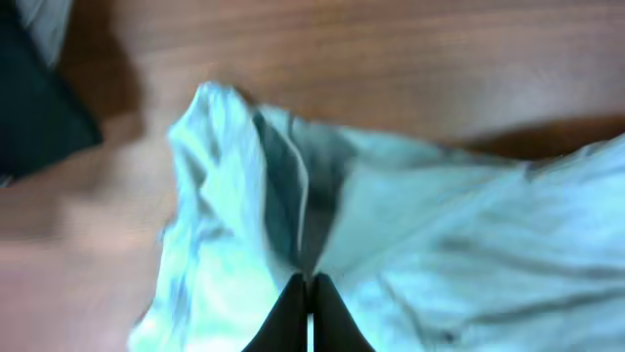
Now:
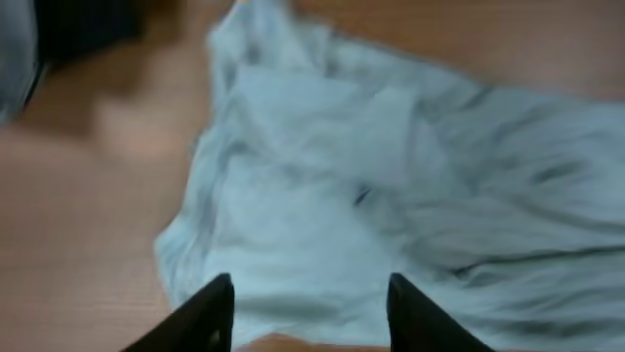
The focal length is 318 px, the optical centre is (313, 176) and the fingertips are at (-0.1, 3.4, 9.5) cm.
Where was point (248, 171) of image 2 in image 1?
[220, 257]
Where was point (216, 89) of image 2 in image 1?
[180, 181]
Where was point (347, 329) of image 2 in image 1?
out of view
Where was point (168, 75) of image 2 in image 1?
[132, 169]
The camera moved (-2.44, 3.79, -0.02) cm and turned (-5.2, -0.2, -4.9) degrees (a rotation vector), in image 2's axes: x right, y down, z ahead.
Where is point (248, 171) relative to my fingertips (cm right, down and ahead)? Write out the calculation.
Match in image 1: (220, 257)
Lens distortion: small
Without the rotation = (220, 257) rotated by (5.2, 0.2, 4.9) degrees = (218, 219)
Parallax in y = 219 − 171 = 48 px
Pixels from centre = 219 − 176 = 43 px
Depth = (focal length × move down − pixels from centre × move ahead) / parallax = (318 × 3.79 − 43 × (-0.02)) / 48 = (1205.22 − (-0.86)) / 48 = 1206.08 / 48 = 25.1 cm
Right of the camera = (x − centre x) × depth / focal length = (248 − 313) × 25.1 / 318 = -5.1 cm
Down from the camera = (y − centre y) × depth / focal length = (171 − 176) × 25.1 / 318 = -0.4 cm
Offset = (right, down, depth) − fingertips = (-5.1, -0.4, 25.1) − (-0.1, 3.4, 9.5) = (-5.0, -3.8, 15.6) cm
Between the fingers? no
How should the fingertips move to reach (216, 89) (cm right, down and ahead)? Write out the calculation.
Match in image 1: (180, 181)
Lens distortion: small
Without the rotation = (180, 181) rotated by (5.2, 0.2, 4.9) degrees = (182, 141)
Parallax in y = 141 − 89 = 52 px
Pixels from centre = 141 − 176 = -35 px
Depth = (focal length × move down − pixels from centre × move ahead) / parallax = (318 × 3.79 − (-35) × (-0.02)) / 52 = (1205.22 − 0.7) / 52 = 1204.52 / 52 = 23.2 cm
Right of the camera = (x − centre x) × depth / focal length = (216 − 313) × 23.2 / 318 = -7.1 cm
Down from the camera = (y − centre y) × depth / focal length = (89 − 176) × 23.2 / 318 = -6.3 cm
Offset = (right, down, depth) − fingertips = (-7.1, -6.3, 23.2) − (-0.1, 3.4, 9.5) = (-7.0, -9.7, 13.7) cm
Between the fingers? no
